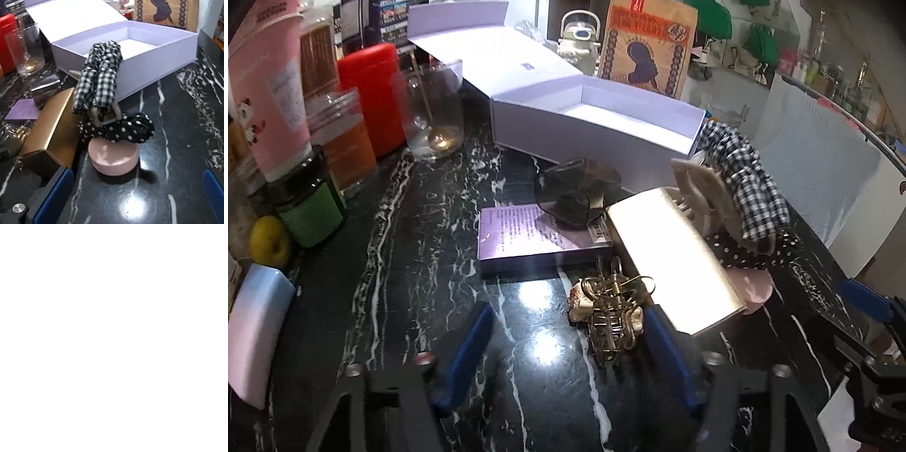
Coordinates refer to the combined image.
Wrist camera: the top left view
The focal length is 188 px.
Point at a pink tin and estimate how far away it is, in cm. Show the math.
Position in the image: (113, 160)
Edge pixels: (88, 154), (138, 161)
Span in pixels = sqrt((138 - 88)^2 + (161 - 154)^2) = 50 px
Real span ≈ 4.8 cm
Distance = focal length * real span / span in pixels = 188 * 4.8 / 50 = 18.0 cm
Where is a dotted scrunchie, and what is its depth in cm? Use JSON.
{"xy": [124, 126], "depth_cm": 16.0}
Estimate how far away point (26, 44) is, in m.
0.33
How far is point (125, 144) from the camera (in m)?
0.18
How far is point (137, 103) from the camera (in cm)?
26.6
